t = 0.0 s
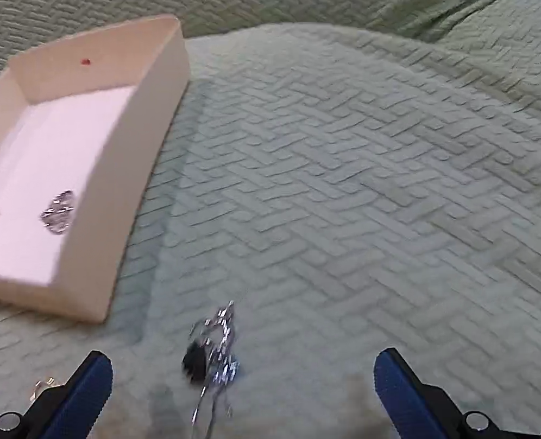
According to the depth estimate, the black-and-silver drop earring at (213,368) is 12.2 centimeters from the camera.
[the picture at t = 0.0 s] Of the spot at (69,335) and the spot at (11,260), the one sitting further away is the spot at (11,260).
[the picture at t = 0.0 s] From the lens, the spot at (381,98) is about 19.1 centimeters away.
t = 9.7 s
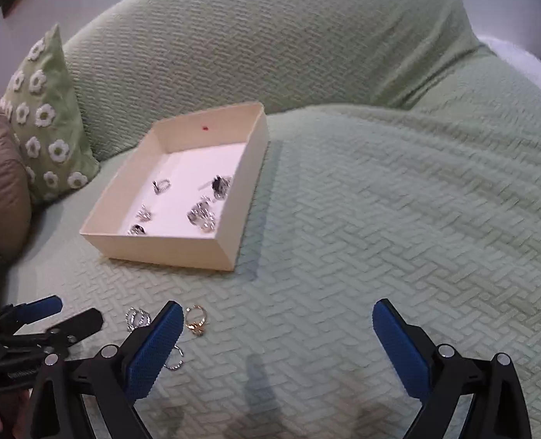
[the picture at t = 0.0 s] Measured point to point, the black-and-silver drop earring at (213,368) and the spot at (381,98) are 17.8 centimeters apart.
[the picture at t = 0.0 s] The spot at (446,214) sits 14.7 centimeters from the camera.
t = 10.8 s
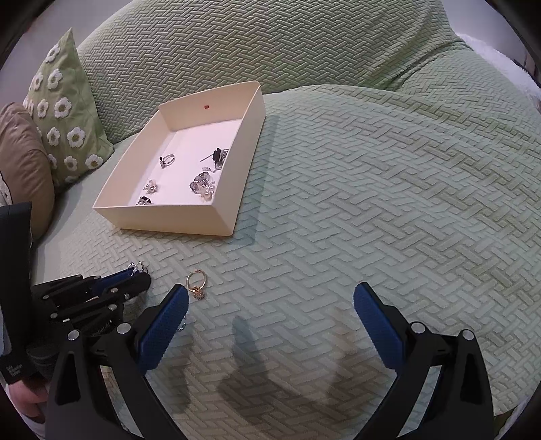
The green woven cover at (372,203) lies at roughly 16.2 centimeters from the camera.
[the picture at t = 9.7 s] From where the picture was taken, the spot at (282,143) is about 28.8 centimeters away.
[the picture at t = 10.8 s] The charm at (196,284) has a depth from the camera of 16.3 centimeters.
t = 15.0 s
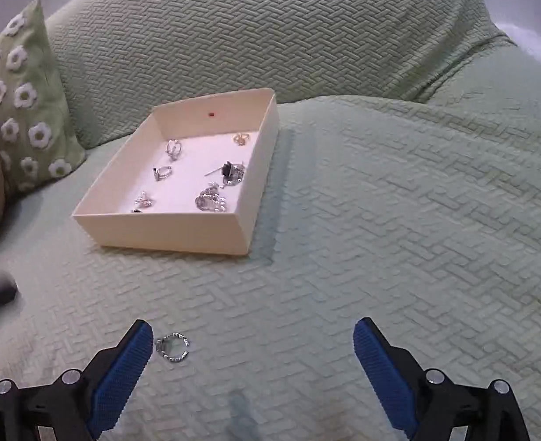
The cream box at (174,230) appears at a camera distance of 19.9 centimeters.
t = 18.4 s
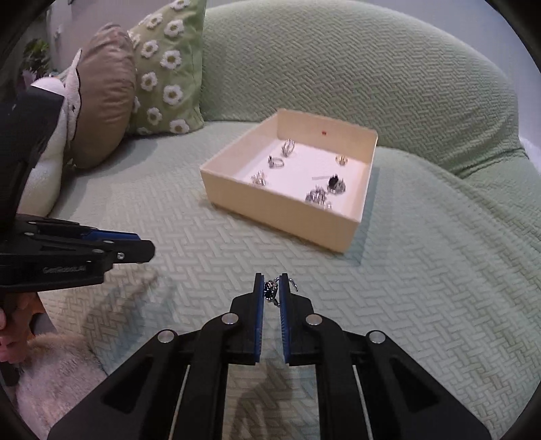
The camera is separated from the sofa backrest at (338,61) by 29.0 centimeters.
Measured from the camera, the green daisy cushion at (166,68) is 30.0 centimeters away.
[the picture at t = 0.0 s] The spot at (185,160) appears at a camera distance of 18.7 centimeters.
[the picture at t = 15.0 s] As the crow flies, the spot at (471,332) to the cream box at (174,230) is 23.2 centimeters.
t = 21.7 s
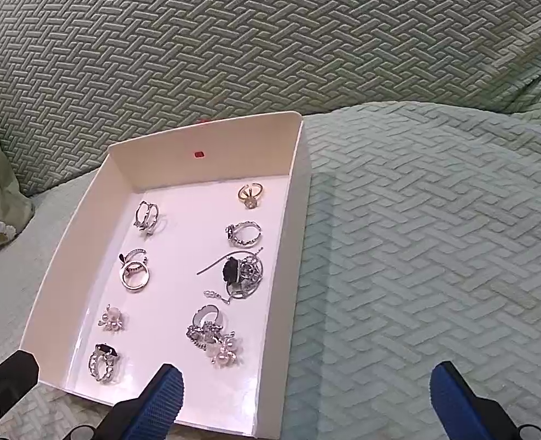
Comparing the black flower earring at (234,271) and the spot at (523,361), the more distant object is the black flower earring at (234,271).
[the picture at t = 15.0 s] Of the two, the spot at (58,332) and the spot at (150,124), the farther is the spot at (150,124).
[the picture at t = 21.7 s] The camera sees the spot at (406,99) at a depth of 30.2 centimeters.
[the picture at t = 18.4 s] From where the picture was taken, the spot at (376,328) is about 14.7 centimeters away.
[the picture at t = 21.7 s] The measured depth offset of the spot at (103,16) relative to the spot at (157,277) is 3.5 centimeters.
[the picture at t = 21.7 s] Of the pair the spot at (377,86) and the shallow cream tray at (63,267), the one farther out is the spot at (377,86).
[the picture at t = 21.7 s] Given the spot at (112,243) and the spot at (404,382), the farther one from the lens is the spot at (112,243).
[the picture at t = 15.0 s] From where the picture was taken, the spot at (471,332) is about 13.5 centimeters away.
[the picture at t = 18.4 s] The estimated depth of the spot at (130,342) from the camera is 13.9 centimeters.
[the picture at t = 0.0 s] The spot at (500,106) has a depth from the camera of 17.7 centimeters.
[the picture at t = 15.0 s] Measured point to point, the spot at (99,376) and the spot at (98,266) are 20.4 centimeters apart.
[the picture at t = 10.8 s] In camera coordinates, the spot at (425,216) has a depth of 13.9 centimeters.
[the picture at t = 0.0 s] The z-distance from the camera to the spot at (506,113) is 17.0 centimeters.
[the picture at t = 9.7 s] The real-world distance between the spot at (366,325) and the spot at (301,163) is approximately 17.8 centimeters.
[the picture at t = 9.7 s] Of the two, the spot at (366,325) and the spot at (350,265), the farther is the spot at (350,265).
